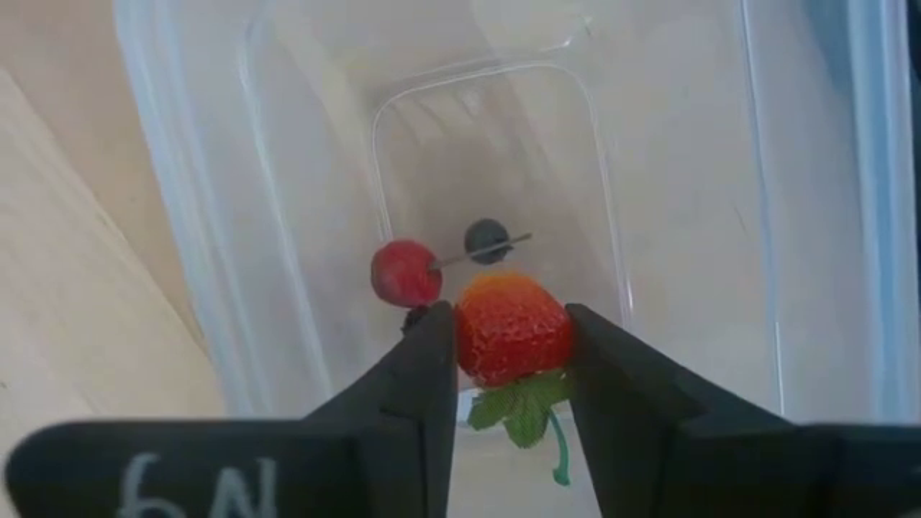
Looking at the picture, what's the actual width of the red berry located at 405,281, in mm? roughly 23 mm
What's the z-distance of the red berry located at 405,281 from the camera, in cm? roughly 15.0 cm
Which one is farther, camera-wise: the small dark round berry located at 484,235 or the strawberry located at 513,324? the small dark round berry
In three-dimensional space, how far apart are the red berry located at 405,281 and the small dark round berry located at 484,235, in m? roughly 0.031 m
